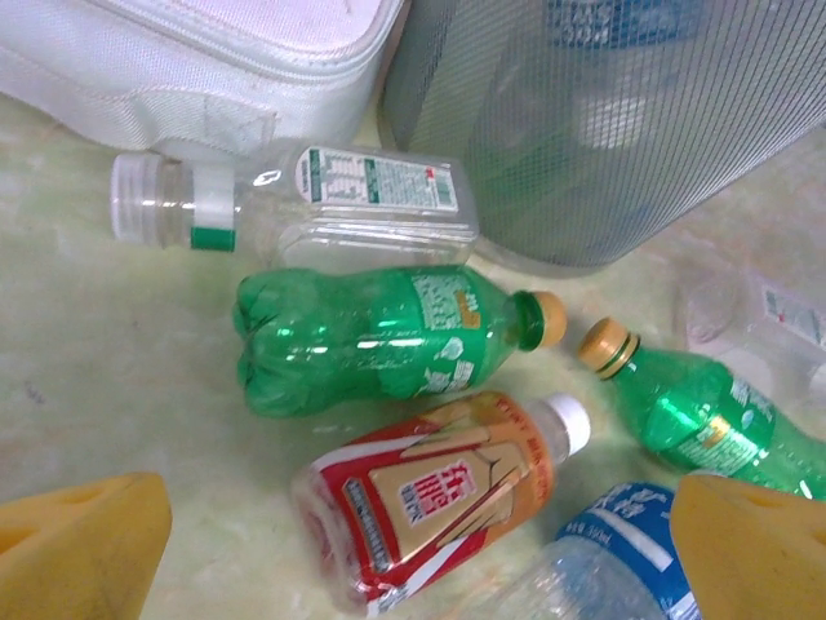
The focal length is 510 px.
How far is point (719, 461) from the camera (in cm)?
25.5
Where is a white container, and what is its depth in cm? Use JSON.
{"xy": [182, 78], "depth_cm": 21.5}
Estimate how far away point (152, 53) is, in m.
0.207
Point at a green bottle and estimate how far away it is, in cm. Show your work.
Location: (400, 332)
Endpoints: (396, 268), (406, 397)
Size in pixels = sqrt((406 - 396)^2 + (397 - 268)^2) = 129 px
Physical size ≈ 5.6 cm
Depth = focal length * physical size / size in pixels = 510 * 5.6 / 129 = 22.1 cm
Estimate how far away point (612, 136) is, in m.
0.224
